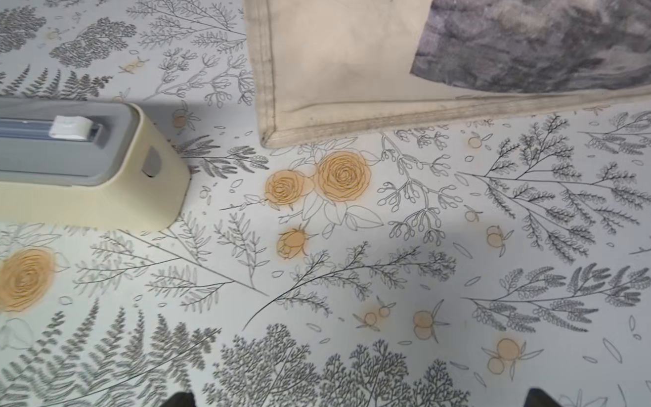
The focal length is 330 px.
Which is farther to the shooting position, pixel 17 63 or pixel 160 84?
pixel 17 63

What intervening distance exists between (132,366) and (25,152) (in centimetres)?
12.5

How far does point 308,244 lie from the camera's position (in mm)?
217

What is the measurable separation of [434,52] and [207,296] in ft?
0.62

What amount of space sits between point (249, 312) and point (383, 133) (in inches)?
5.87

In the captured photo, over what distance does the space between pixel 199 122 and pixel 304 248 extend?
0.13 m

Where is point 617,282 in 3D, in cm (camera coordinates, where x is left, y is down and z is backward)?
(-17.3, 4.3, -17.9)

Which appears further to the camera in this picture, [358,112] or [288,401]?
[358,112]

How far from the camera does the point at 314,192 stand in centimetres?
23.3

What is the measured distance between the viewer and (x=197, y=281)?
8.52 inches

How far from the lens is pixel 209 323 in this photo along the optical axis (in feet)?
0.67

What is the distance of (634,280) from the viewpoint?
0.585 feet

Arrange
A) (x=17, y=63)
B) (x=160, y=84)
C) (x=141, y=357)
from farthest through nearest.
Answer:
(x=17, y=63) → (x=160, y=84) → (x=141, y=357)

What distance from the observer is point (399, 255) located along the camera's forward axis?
0.20 m

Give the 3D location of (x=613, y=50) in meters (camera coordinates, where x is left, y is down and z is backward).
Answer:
(-0.136, -0.067, -0.148)

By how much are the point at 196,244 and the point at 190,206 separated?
1.09 inches

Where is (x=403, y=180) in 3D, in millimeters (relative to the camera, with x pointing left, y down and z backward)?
(-55, -14, -228)

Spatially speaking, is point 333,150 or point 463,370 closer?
point 463,370

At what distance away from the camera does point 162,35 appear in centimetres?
32.5

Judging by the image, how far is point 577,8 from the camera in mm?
139

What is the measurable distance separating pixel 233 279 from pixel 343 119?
0.430 ft

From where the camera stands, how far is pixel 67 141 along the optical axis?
196mm

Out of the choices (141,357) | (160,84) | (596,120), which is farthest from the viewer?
(160,84)
